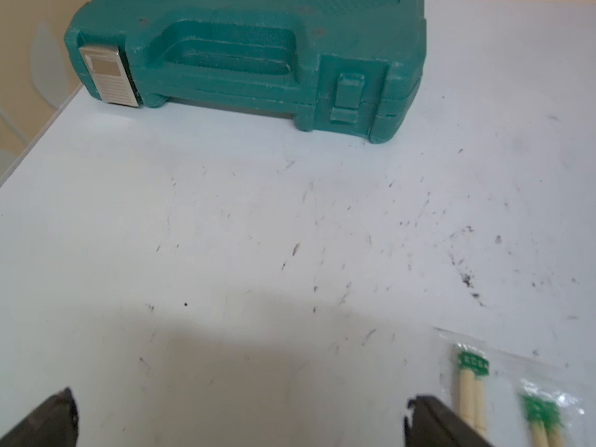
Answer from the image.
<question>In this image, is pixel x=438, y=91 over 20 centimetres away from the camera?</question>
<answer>yes</answer>
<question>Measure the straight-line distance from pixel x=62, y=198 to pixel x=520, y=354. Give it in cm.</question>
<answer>27.3</answer>
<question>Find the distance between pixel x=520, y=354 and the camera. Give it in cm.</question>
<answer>17.5</answer>
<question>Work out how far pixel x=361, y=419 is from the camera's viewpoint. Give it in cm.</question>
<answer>15.3</answer>
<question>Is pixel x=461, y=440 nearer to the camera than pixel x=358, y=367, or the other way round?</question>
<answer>pixel x=461, y=440</answer>
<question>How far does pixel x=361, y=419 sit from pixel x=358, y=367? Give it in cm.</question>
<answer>2.0</answer>
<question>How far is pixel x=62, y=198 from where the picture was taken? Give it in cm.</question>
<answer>21.5</answer>
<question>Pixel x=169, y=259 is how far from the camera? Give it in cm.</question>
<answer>19.1</answer>
